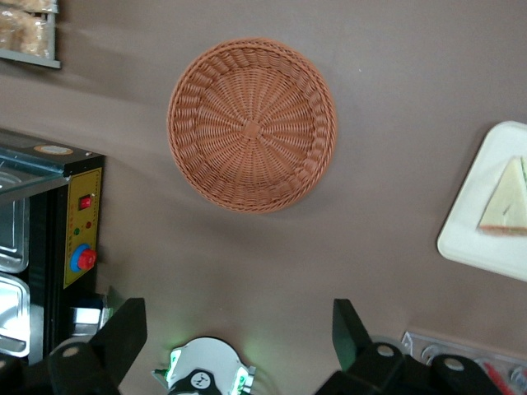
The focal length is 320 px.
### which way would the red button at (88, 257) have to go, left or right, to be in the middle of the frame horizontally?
right

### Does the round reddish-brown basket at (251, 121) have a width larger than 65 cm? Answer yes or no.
no

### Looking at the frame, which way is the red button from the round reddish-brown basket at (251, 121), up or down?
down

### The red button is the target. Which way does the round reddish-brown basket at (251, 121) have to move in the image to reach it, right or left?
left

